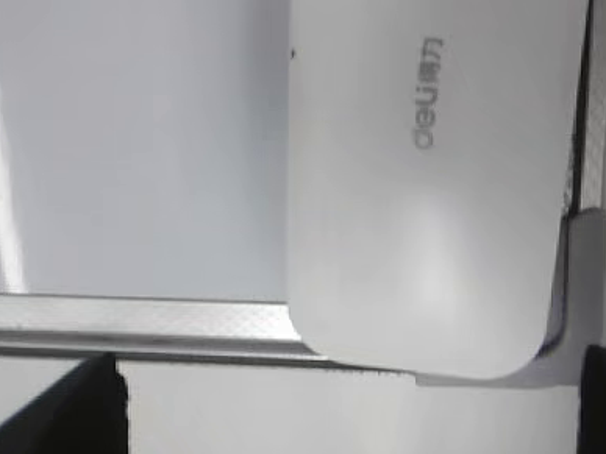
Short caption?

White object on a whiteboard's corner

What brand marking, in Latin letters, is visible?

deli

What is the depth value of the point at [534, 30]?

Approximately 16.1 cm.

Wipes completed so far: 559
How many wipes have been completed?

559 wipes

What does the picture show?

A white rounded object with grey lettering sits over the corner of a metal-framed whiteboard, with dark gripper fingers at the lower edges.

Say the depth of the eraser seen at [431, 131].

It's 17.0 cm away.

